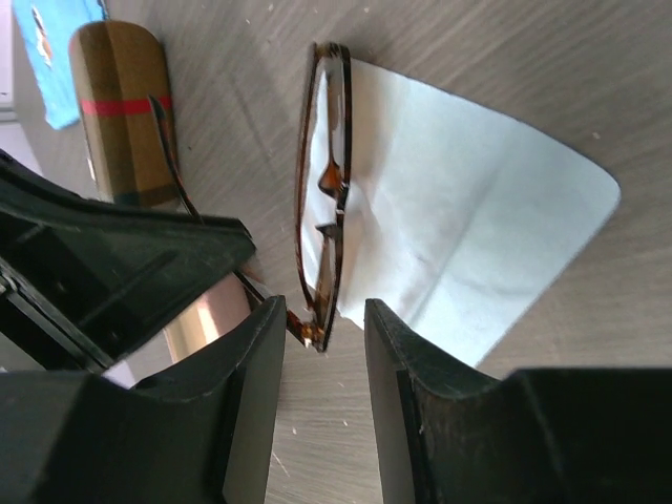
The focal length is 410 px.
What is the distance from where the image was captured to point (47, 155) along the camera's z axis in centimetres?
66.1

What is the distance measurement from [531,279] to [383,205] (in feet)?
0.244

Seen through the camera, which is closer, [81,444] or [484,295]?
[81,444]

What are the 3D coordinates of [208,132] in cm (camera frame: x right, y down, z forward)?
(-8.7, -8.8, 29.3)

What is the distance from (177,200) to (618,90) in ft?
1.047

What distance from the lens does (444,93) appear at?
16.0 centimetres

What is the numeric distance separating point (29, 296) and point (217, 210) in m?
0.174

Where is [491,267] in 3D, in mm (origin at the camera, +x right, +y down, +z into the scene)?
(67, 4, 170)

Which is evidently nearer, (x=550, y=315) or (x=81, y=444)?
(x=81, y=444)

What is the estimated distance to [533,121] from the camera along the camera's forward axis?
0.463 feet

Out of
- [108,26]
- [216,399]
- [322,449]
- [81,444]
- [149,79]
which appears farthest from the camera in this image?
[322,449]

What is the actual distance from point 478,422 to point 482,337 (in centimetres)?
14.9

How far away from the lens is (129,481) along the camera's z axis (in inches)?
1.63

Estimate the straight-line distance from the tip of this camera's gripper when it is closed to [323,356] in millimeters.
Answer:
139

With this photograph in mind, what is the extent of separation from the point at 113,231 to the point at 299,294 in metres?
0.132

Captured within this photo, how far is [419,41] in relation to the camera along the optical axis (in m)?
0.161

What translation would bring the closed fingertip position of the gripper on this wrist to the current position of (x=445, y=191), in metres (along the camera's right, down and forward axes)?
(0.051, -0.045, 0.025)

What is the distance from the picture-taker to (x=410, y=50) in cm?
16.5

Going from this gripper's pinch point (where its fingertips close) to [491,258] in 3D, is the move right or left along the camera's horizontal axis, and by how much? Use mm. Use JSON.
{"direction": "right", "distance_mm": 68}

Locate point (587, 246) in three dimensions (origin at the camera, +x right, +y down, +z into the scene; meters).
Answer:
(0.089, -0.004, 0.142)

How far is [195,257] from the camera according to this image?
0.612 ft

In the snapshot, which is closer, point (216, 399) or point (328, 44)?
point (216, 399)

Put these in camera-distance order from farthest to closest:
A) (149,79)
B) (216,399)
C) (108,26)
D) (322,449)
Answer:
(322,449) > (149,79) > (108,26) > (216,399)

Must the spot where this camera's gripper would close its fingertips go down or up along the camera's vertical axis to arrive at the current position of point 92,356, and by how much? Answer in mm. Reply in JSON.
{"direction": "down", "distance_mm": 23}

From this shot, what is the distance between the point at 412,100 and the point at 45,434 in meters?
0.170

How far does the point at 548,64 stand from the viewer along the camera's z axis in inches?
5.21

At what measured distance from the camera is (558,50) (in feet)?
0.425
